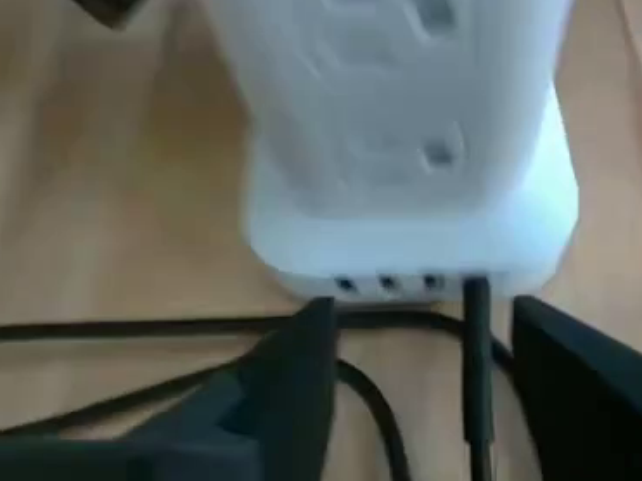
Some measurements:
How far am I from the black USB plug at <475, 298>, measured at the fingertips?
About 2.1 centimetres
